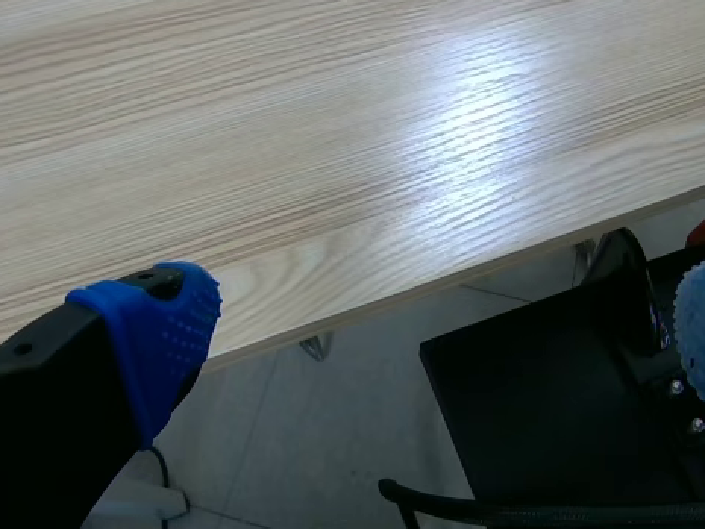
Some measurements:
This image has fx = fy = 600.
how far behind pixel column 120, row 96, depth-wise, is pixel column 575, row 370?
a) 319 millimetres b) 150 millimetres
b
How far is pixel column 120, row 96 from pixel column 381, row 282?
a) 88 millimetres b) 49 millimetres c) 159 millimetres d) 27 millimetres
c
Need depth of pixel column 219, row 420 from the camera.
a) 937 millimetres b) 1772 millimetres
a
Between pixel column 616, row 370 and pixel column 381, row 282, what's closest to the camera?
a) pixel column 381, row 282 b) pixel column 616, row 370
a
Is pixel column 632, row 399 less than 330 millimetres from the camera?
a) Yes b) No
b
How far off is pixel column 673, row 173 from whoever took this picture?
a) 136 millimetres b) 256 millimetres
b
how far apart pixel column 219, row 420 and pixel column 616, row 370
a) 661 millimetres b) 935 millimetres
a
